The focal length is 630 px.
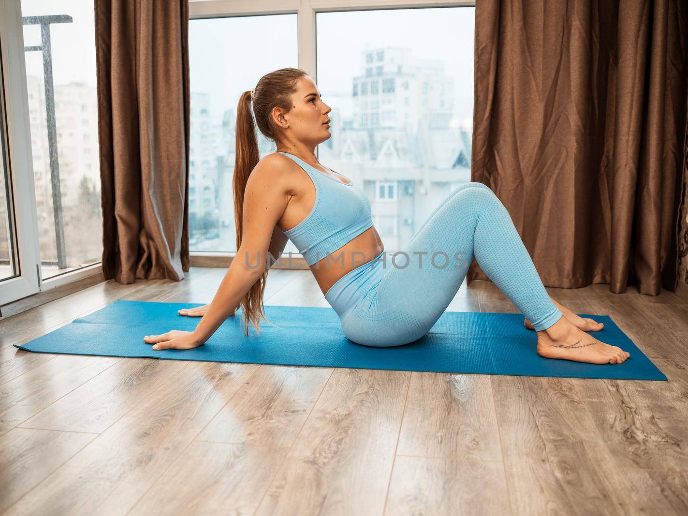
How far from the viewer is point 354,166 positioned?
12.0ft

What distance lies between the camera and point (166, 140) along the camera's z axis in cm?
340

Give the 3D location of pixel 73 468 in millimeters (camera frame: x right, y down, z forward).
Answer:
(-554, 430, 1309)

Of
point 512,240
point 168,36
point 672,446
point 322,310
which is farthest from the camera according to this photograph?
point 168,36

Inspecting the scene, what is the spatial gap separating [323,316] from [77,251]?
4.96 feet

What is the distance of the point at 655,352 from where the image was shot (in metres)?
2.04

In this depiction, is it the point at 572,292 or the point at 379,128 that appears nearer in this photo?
the point at 572,292

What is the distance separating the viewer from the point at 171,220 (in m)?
3.44

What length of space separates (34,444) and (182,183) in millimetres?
2179

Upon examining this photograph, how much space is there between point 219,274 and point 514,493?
2532mm

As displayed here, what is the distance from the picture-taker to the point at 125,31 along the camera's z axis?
10.8 ft

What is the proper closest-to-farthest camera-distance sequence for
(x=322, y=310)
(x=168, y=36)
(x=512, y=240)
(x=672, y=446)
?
(x=672, y=446) → (x=512, y=240) → (x=322, y=310) → (x=168, y=36)

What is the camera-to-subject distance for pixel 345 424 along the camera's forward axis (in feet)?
4.93

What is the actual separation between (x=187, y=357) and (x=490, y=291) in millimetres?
1553

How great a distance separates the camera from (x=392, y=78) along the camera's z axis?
3.55 metres

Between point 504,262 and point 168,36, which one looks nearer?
point 504,262

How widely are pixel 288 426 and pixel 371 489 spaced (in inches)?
13.7

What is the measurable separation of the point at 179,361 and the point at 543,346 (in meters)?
1.13

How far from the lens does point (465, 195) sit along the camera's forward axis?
71.3 inches

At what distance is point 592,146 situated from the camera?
10.1 feet

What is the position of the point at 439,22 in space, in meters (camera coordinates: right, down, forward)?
(0.52, -1.28, 3.45)

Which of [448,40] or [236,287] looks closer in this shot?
[236,287]

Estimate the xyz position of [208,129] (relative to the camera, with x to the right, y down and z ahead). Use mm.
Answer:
(-806, -761, 3784)
